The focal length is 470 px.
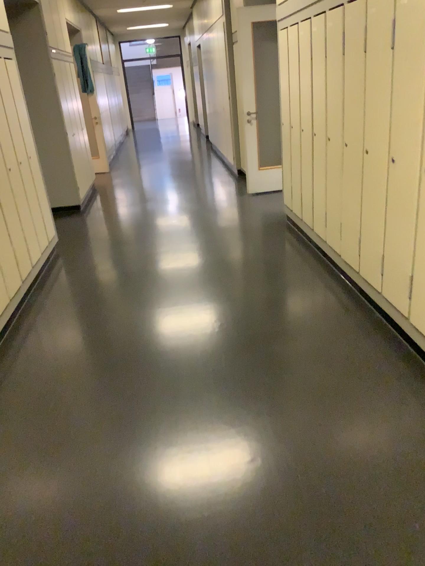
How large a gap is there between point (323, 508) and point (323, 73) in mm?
2686

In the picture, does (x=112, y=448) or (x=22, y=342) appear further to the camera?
(x=22, y=342)

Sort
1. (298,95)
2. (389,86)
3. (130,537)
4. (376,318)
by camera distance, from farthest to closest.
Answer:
(298,95) > (376,318) > (389,86) > (130,537)

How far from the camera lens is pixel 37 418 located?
2.32 meters

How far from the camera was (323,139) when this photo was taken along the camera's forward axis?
340 cm

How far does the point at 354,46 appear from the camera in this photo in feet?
8.57

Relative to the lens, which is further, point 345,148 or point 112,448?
point 345,148

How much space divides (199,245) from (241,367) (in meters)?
2.02

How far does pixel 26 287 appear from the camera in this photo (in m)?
3.64

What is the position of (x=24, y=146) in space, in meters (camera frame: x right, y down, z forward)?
(-1.50, -1.05, 3.79)

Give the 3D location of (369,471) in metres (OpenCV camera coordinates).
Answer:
(0.61, 0.75, 1.82)

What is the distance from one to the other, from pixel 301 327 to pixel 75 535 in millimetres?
1690

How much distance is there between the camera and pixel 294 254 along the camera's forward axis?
3.99m

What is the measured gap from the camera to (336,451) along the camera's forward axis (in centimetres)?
193

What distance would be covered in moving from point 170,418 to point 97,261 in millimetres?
2383

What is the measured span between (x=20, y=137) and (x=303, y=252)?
8.14 feet

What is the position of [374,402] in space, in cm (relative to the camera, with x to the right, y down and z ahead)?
(75, 58, 218)

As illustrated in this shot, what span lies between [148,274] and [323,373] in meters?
1.89

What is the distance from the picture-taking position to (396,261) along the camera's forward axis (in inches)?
98.0

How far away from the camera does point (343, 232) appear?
3.25 meters

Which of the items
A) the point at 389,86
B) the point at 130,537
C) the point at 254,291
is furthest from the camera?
the point at 254,291

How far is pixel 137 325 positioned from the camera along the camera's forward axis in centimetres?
309

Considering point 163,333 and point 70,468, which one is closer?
point 70,468
